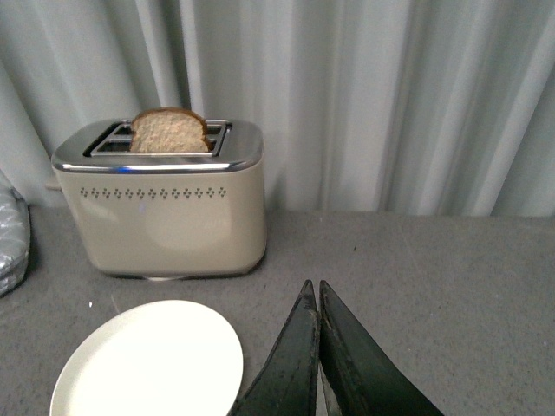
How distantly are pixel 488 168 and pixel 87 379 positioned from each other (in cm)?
64.5

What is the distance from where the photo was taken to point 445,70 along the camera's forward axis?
51.2 centimetres

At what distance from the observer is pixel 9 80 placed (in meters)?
0.528

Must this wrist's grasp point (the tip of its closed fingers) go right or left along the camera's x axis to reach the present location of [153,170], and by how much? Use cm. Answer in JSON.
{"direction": "left", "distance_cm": 14.6}

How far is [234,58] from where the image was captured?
1.782ft

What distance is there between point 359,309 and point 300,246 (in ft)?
0.476

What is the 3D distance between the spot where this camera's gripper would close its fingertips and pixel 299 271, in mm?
401

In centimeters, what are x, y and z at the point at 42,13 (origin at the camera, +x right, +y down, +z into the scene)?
(-31.9, -27.0, 46.4)

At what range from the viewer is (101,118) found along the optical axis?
1.772 feet

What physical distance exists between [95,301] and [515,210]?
72.2 centimetres

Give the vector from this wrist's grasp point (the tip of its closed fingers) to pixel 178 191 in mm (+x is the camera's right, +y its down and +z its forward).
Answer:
(-122, -47, 296)

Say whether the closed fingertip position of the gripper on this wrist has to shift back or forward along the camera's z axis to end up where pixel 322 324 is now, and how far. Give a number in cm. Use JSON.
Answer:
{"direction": "back", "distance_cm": 2.0}

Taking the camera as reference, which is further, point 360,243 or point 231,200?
point 360,243

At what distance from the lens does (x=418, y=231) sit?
57.9 cm

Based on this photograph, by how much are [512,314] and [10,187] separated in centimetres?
81.7

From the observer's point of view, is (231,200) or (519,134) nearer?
(231,200)

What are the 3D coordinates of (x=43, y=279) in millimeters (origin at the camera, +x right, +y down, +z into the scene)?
(-332, 95, 485)

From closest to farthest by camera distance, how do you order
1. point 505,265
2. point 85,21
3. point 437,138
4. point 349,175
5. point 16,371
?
point 16,371 → point 85,21 → point 505,265 → point 437,138 → point 349,175

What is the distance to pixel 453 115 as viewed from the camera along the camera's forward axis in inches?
20.80

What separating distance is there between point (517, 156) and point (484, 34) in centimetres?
22.8

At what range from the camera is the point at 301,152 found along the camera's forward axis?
1.949 feet

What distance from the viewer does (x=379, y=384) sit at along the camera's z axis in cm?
6.3

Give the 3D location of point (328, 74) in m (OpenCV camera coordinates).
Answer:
(0.080, -0.218, 0.545)

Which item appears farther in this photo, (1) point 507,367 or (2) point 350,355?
(1) point 507,367

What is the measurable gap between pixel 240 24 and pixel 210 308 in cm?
41.4

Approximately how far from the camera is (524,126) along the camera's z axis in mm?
526

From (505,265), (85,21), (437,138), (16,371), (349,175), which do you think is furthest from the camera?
(349,175)
